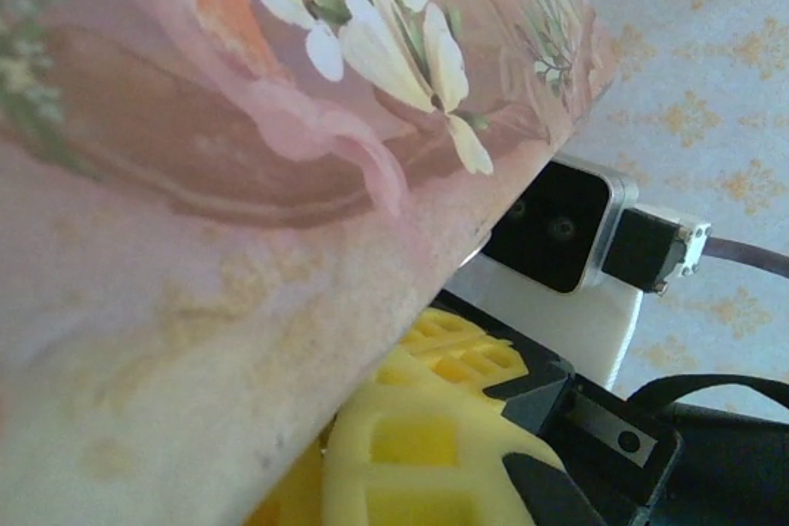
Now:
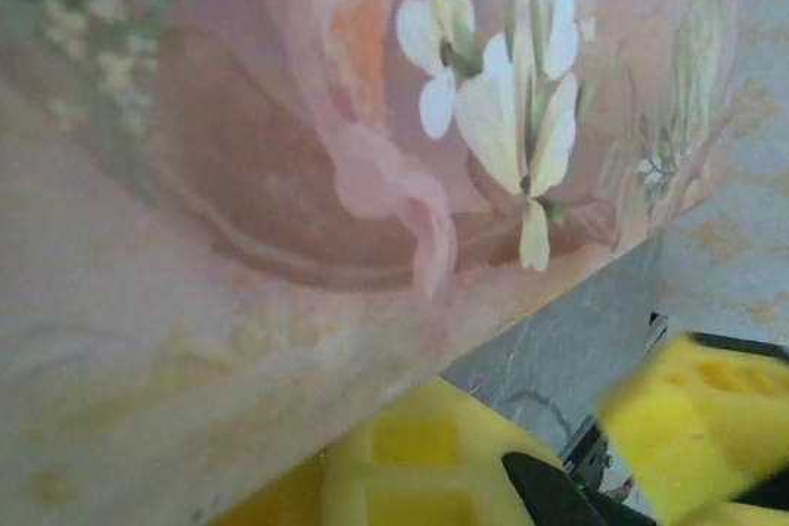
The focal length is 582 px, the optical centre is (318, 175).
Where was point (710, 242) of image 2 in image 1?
hidden
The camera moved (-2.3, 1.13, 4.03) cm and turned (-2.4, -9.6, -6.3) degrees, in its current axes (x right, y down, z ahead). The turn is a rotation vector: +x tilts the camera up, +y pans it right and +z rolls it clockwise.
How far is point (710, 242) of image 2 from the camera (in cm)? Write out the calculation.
Match in image 1: hidden, so can't triangulate
Depth by eye ≈ 62.4 cm
